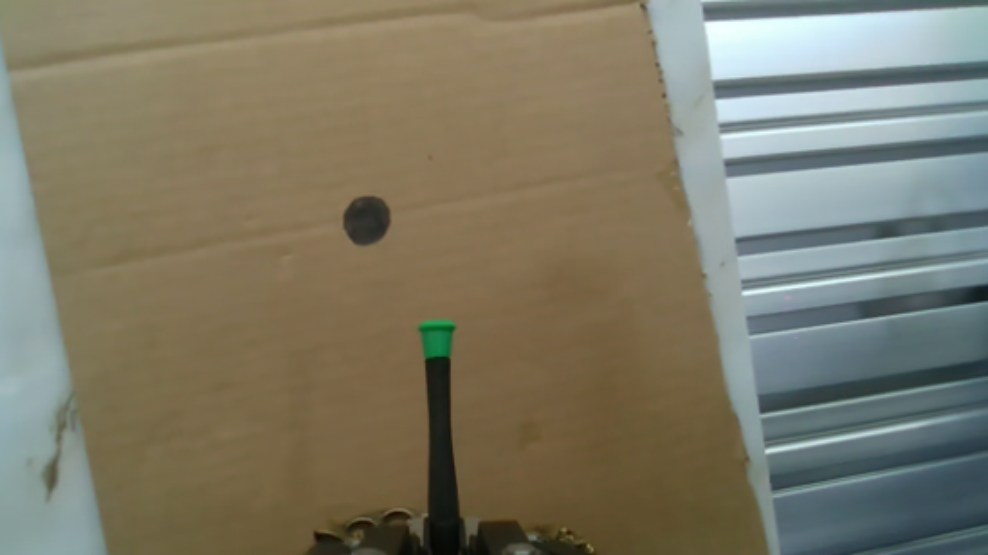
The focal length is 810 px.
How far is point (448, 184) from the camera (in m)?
0.375
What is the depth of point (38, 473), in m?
0.341
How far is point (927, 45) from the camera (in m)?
0.440
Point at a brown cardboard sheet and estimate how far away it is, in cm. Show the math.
Pixel: (226, 110)
Edge pixels: (62, 316), (709, 316)
Size in pixels = 709 − 62 = 647 px
Physical size ≈ 29.4 cm
Distance from the camera = focal length × physical size ÷ size in pixels = 810 × 29.4 ÷ 647 = 36.8 cm
